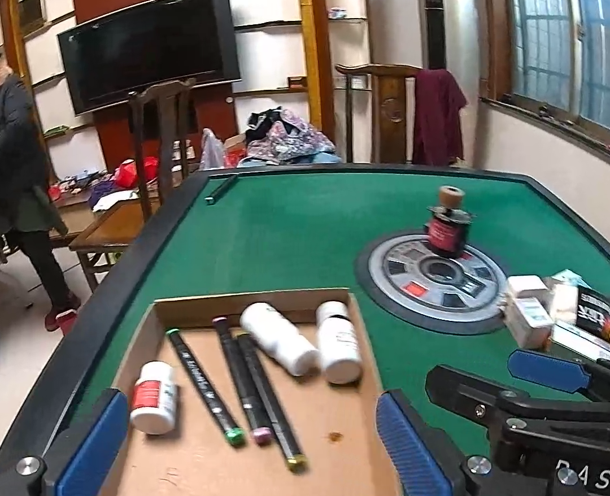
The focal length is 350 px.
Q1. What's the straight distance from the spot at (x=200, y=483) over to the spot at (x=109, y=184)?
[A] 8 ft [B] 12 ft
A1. [A]

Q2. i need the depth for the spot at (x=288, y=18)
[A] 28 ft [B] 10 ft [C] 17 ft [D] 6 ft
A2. [D]

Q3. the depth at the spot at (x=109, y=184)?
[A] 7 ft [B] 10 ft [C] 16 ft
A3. [A]

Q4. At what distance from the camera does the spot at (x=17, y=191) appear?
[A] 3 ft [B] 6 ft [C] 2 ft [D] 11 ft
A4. [A]

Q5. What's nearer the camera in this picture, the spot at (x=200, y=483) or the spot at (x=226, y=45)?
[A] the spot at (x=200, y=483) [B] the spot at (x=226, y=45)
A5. [A]

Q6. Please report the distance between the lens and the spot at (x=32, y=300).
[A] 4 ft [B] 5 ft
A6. [B]

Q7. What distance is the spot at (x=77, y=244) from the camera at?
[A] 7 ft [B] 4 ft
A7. [B]

